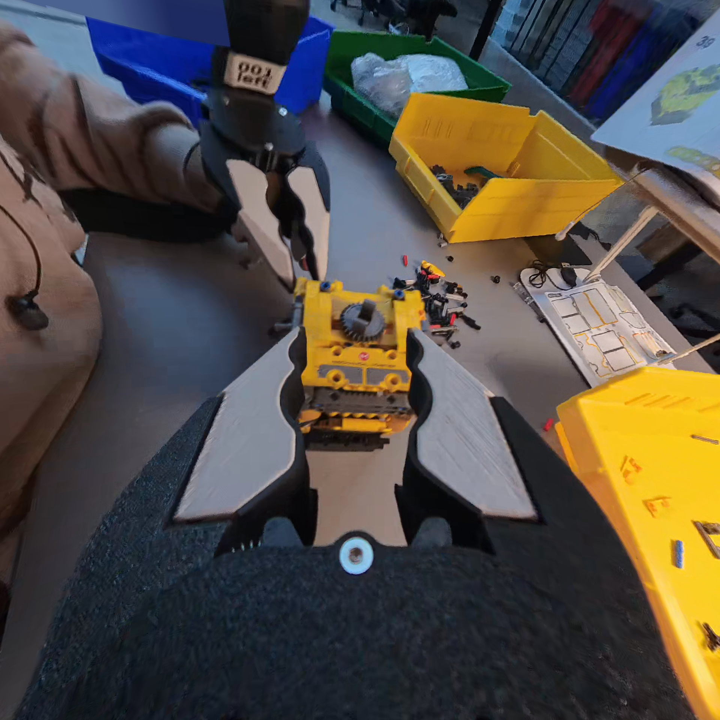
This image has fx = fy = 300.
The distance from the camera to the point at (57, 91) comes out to 10.0 inches.
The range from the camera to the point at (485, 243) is 18.3 inches.
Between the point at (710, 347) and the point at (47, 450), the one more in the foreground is the point at (47, 450).
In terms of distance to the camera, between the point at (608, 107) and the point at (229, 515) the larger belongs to the point at (608, 107).
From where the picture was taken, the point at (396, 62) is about 17.9 inches away.
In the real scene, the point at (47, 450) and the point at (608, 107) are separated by 216.1 inches, point to point.
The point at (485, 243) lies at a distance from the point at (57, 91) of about 19.6 inches.
